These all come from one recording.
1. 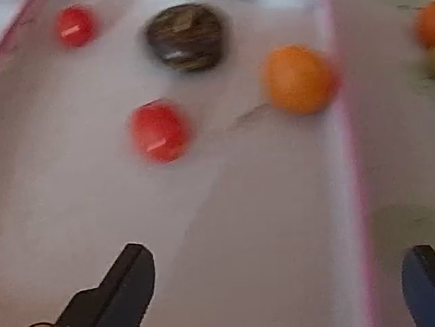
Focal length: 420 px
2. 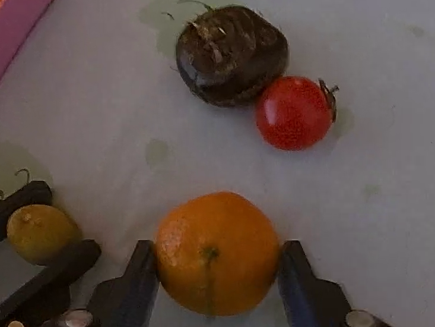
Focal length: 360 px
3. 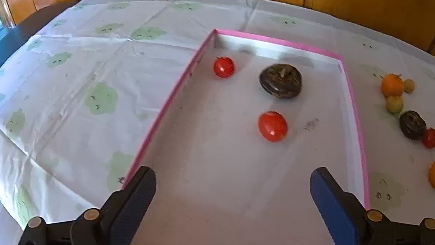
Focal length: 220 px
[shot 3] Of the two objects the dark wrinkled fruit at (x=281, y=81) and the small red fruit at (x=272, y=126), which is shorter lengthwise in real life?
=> small red fruit
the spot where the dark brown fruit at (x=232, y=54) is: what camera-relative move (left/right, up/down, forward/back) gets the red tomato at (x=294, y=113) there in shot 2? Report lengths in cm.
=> left: 2.2, then up: 2.3, then forward: 0.7
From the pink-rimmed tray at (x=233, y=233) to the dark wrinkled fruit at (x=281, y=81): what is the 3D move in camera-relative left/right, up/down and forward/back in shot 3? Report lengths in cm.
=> right: 5.3, then up: 12.6, then forward: 8.6
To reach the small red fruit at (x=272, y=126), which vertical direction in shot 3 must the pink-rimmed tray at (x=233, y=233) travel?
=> up
